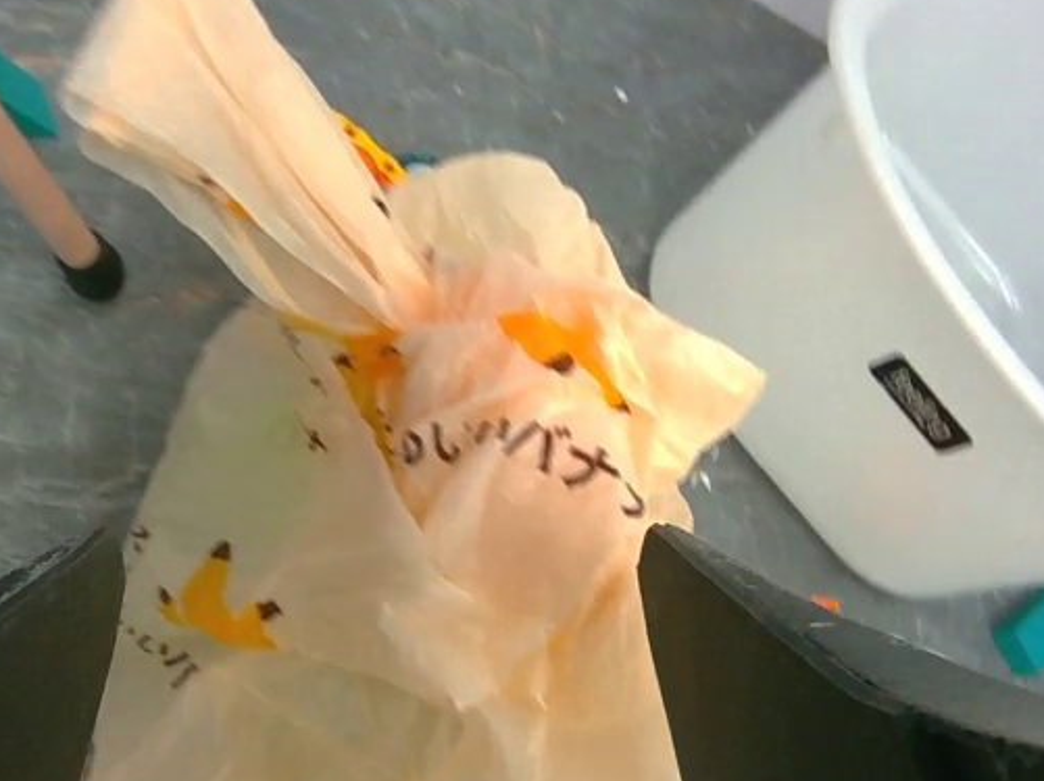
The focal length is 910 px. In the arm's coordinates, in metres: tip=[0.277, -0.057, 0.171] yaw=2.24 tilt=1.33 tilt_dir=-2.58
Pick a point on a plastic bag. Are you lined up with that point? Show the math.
Plastic bag: pixel (386, 767)
Going straight down, the gripper lands at: (257, 633)
Error right in the picture ≈ 0.027 m
Error up in the picture ≈ -0.029 m
Picture right, in the arm's axes = (cos(yaw), sin(yaw)) = (cos(2.24), sin(2.24)) = (-0.620, 0.784)
Picture up, in the arm's axes = (-sin(yaw), cos(yaw)) = (-0.784, -0.620)
Move = error right × picture right + error up × picture up = 0.027 × (-0.620, 0.784) + (-0.029) × (-0.784, -0.620) = (0.006, 0.039) m
Goal = tip + move = (0.277, -0.057) + (0.006, 0.039) = (0.283, -0.018) m
Length of the move = √(0.006² + 0.039²) = 0.039 m
Lined up (within 0.02 m)? 0.039 ≥ 0.02, so no
